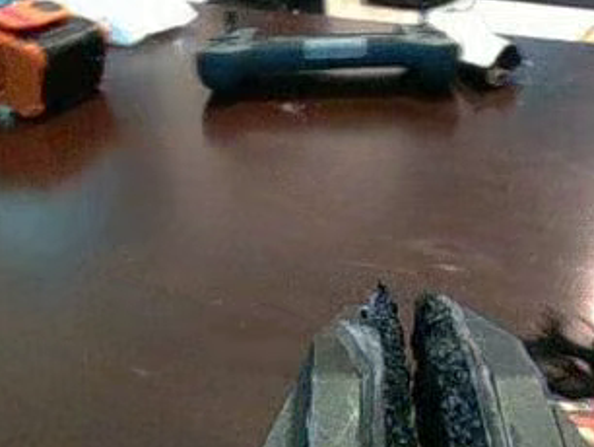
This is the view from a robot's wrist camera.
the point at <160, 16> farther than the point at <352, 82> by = 14.8 centimetres
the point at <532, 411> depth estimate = 8.2 centimetres
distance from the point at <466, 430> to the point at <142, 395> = 23.1 centimetres
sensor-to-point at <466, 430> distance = 8.0 centimetres
